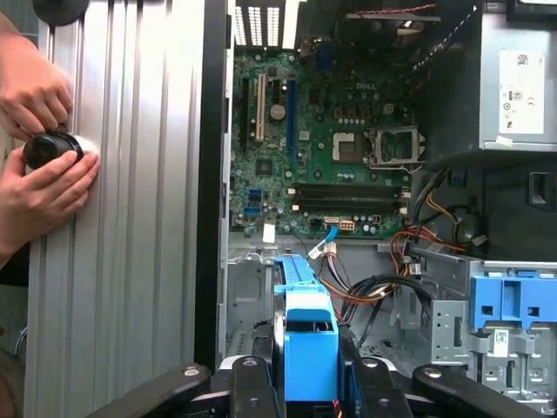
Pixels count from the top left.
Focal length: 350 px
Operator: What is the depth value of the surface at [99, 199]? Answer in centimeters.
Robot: 47.6 centimeters.
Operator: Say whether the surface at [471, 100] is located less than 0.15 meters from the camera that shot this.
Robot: No.
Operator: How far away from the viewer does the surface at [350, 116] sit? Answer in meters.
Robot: 0.456 meters.
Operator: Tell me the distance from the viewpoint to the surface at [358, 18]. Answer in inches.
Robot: 12.6 inches.
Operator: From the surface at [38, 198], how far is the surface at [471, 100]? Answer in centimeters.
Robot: 49.5 centimeters.
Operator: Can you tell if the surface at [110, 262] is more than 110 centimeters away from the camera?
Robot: No.
